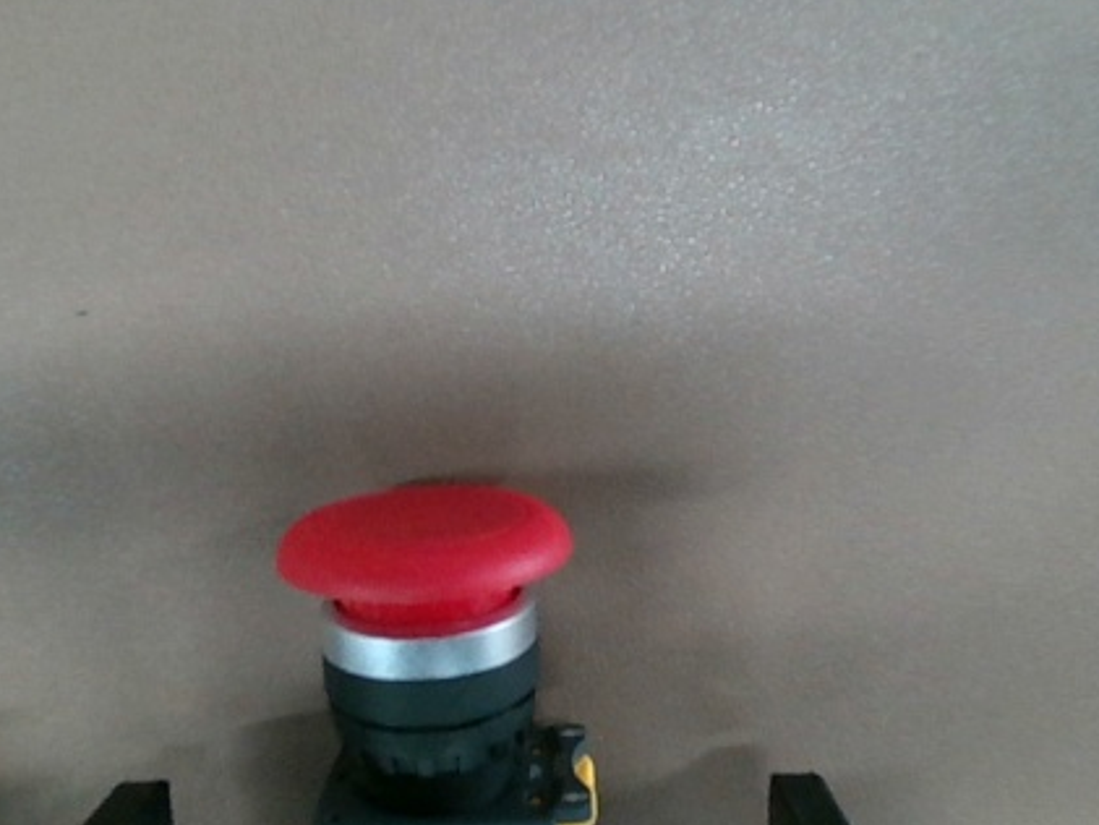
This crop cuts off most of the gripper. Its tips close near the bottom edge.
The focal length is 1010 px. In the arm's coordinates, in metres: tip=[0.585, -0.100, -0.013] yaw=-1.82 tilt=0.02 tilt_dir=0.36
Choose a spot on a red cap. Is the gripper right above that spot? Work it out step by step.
Red cap: at (418, 560)
Going straight down, the gripper lands at: (472, 794)
Gap right in the picture ≈ -0.004 m
Gap up in the picture ≈ 0.047 m
Picture right, in the arm's axes = (cos(yaw), sin(yaw)) = (cos(-1.82), sin(-1.82)) = (-0.247, -0.969)
Picture up, in the arm's axes = (-sin(yaw), cos(yaw)) = (0.969, -0.247)
Move = gap right × picture right + gap up × picture up = -0.004 × (-0.247, -0.969) + 0.047 × (0.969, -0.247) = (0.047, -0.008) m
New position = tip + move = (0.585, -0.100) + (0.047, -0.008) = (0.632, -0.108) m
Distance to move = √(0.047² + (-0.008)²) = 0.048 m
Lined up (within 0.02 m)? 0.048 ≥ 0.02, so no
